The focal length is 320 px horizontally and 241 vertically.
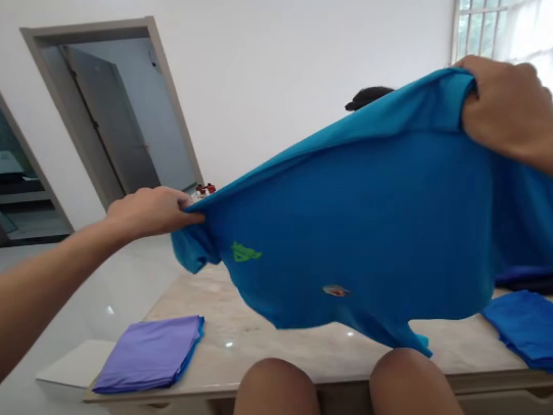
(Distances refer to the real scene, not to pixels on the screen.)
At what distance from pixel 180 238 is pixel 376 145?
0.33m

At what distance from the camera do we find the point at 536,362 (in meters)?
0.58

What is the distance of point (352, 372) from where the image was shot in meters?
0.64

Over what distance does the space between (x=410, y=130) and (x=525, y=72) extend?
110mm

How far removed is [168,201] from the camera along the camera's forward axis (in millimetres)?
422

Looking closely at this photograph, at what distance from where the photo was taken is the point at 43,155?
297.8 cm

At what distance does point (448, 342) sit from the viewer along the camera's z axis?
68.0 cm

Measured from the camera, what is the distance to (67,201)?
3.36 metres

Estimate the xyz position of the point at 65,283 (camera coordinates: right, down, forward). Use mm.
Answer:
(-183, 89, 295)

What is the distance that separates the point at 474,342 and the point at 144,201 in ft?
2.57

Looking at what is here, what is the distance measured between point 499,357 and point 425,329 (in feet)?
0.52

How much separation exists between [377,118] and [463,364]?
27.50 inches

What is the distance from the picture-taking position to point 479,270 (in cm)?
38.7

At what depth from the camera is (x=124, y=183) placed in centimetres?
343.0

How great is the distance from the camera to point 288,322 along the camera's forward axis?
62.5cm

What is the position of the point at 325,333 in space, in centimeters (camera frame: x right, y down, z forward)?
(12.2, 41.6, 76.7)

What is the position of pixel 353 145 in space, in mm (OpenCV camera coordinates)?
(88, -92, 355)

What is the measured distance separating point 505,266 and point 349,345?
1.551 ft
